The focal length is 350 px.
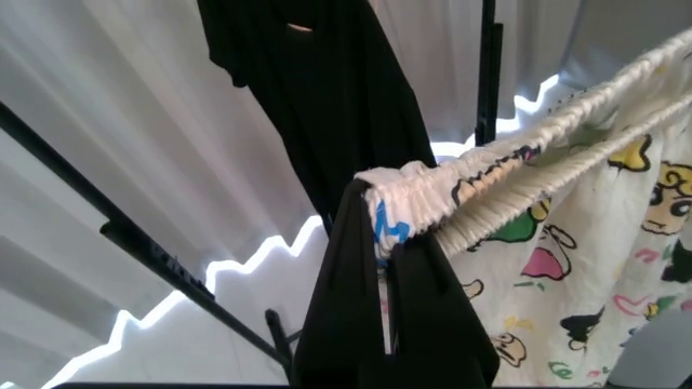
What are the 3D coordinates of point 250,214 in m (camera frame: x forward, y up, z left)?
(1.200, -0.061, 0.316)

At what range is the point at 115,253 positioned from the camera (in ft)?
3.512

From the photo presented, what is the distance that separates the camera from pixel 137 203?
102.2 centimetres

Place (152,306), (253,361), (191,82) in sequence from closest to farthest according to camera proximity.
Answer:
(191,82), (253,361), (152,306)

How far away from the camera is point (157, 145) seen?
930 millimetres

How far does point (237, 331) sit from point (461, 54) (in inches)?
42.32

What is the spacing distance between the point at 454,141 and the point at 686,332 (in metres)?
0.868

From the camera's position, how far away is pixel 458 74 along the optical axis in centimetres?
121.2

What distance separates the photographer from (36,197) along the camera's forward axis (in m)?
0.878

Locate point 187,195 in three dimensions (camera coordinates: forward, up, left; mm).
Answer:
(1053, 5, 468)

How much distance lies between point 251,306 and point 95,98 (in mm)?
745

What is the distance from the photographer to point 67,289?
41.86 inches

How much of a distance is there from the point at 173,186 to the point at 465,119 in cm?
106.2

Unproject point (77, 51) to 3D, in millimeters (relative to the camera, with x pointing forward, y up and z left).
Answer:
(734, 310, 564)

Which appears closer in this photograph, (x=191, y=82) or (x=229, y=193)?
(x=191, y=82)

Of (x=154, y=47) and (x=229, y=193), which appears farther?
(x=229, y=193)

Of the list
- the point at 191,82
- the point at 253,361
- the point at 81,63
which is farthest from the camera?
the point at 253,361

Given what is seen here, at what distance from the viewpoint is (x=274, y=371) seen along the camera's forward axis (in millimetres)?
1013

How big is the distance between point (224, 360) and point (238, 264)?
33.0 cm

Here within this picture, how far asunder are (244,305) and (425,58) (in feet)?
3.293

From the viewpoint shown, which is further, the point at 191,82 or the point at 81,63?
the point at 191,82

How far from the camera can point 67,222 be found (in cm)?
95.0

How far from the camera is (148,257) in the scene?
1.817 feet
